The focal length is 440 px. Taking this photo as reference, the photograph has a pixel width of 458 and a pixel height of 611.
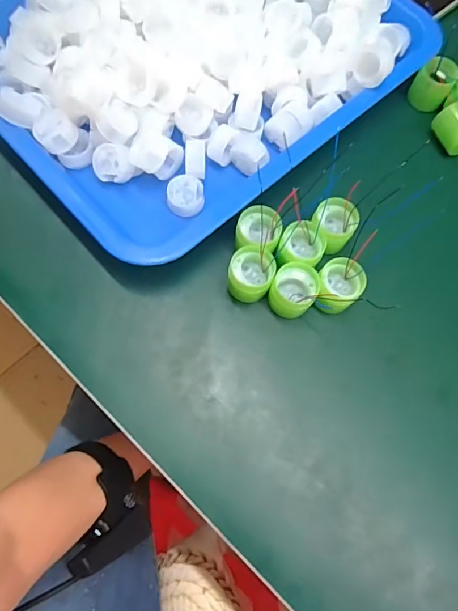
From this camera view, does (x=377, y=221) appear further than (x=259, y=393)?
Yes

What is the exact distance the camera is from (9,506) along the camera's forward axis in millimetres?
273

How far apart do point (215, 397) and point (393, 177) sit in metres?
0.220

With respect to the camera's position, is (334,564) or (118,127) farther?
(118,127)

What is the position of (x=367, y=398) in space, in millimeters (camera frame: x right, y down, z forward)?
(90, 60, 282)

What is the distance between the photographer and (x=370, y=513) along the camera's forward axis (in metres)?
0.259

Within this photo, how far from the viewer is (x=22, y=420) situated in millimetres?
900

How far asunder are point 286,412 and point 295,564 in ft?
0.276

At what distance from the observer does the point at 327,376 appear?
28.4 cm

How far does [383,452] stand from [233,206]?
184 millimetres

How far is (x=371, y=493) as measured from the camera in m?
0.263

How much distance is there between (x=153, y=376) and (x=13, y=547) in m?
0.135

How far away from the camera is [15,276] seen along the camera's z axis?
29.2cm

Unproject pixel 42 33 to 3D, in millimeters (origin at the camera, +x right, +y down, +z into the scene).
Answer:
(-131, -191, 305)

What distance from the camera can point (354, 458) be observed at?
26.9cm

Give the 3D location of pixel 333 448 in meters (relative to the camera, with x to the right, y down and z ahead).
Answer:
(0.065, 0.088, 0.270)

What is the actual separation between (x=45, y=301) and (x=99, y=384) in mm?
67

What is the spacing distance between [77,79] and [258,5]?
0.535ft

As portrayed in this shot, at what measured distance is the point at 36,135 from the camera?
0.298 meters

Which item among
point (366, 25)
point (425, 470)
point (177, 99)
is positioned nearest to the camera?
point (425, 470)

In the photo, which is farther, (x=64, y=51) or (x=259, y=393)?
(x=64, y=51)

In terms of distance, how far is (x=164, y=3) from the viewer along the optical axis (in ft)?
1.059

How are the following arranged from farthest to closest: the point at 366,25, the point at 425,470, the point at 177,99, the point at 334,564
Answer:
1. the point at 366,25
2. the point at 177,99
3. the point at 425,470
4. the point at 334,564
